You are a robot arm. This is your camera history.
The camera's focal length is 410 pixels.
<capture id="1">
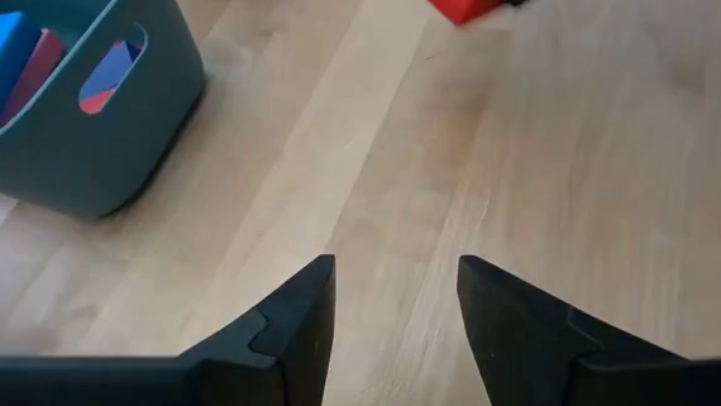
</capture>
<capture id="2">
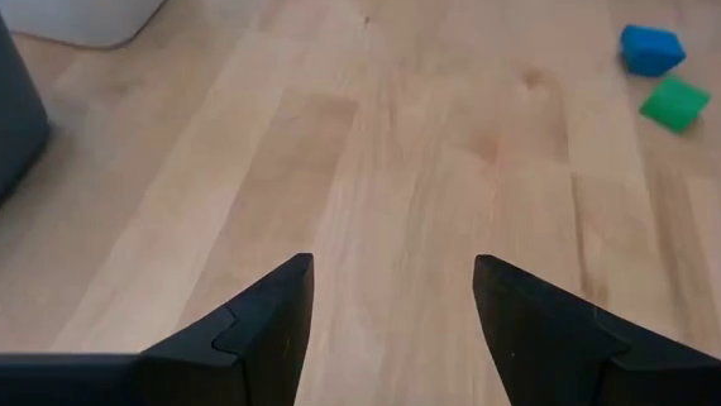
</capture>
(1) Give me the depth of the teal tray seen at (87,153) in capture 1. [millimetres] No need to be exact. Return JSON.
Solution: {"answer_mm": 180}
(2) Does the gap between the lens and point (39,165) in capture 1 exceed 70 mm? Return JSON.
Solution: {"answer": true}
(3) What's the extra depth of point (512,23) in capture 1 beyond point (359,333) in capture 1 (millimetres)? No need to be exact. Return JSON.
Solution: {"answer_mm": 62}
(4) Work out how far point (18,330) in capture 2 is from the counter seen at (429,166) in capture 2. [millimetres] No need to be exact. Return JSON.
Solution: {"answer_mm": 217}
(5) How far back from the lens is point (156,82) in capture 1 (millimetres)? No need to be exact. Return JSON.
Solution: {"answer_mm": 204}
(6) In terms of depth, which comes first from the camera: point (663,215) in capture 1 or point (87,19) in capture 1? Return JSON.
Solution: {"answer": "point (663,215) in capture 1"}
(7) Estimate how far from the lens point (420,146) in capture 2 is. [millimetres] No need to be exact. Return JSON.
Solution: {"answer_mm": 254}
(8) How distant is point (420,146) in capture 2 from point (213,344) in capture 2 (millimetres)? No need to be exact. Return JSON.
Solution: {"answer_mm": 209}
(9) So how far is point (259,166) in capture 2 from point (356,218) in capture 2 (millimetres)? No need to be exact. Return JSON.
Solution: {"answer_mm": 64}
